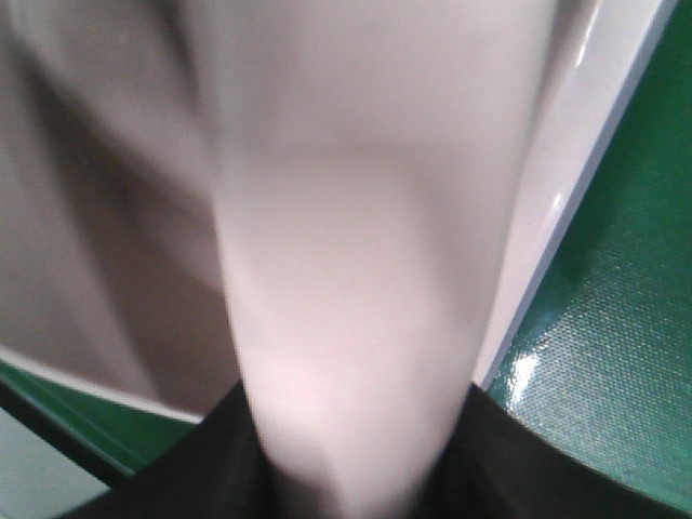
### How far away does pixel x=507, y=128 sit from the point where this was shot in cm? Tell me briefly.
The camera depth at pixel x=507, y=128 is 8.9 cm.

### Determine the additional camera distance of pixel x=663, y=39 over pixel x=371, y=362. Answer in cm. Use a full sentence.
Relative to the camera, pixel x=663, y=39 is deeper than pixel x=371, y=362 by 4.0 cm.

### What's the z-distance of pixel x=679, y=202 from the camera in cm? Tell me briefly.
Measured from the camera, pixel x=679, y=202 is 15.6 cm away.

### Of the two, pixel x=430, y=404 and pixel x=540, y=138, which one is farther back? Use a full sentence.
Of pixel x=430, y=404 and pixel x=540, y=138, the more remote from the camera is pixel x=540, y=138.

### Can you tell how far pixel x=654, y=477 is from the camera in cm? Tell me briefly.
The distance from the camera to pixel x=654, y=477 is 18.2 cm.

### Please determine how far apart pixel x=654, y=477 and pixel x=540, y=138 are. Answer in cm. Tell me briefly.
The distance from pixel x=654, y=477 to pixel x=540, y=138 is 12.2 cm.

